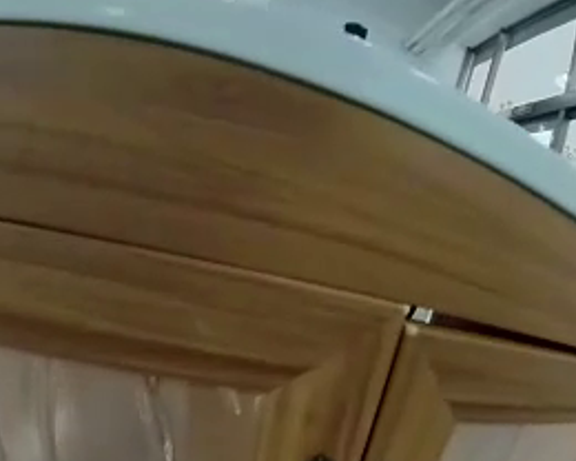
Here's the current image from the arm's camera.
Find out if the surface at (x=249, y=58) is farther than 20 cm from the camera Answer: No.
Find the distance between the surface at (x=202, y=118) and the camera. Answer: 12.3 cm.
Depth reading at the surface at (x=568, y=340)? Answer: 14.7 cm.
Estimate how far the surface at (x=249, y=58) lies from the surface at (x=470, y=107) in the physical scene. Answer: 9.1 cm.
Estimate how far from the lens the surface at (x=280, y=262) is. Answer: 12.8 cm.
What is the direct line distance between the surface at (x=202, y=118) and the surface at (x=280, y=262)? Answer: 5.8 cm.
